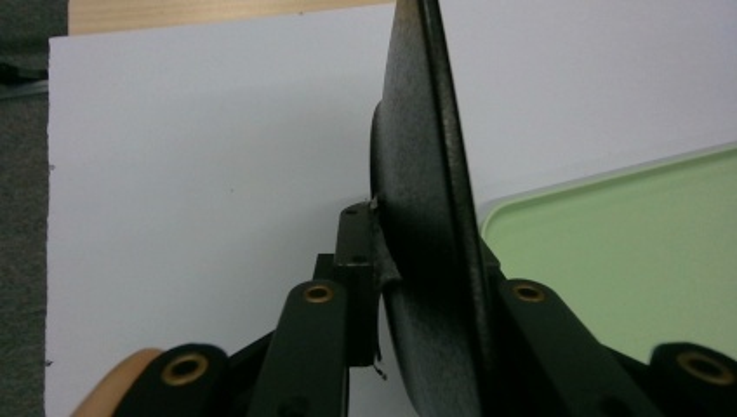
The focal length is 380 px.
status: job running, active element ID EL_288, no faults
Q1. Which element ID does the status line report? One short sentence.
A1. The active element ID is EL_288.

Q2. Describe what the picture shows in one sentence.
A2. A black gripper is holding a dark, speckled, plate-like object on edge above a white surface, with a light green tray to the right.

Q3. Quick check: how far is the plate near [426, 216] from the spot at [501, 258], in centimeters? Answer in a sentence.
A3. The segment joining the plate near [426, 216] and the spot at [501, 258] has a length of 19.0 cm.

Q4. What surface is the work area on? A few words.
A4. A plain white board or sheet

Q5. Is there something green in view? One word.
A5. Yes

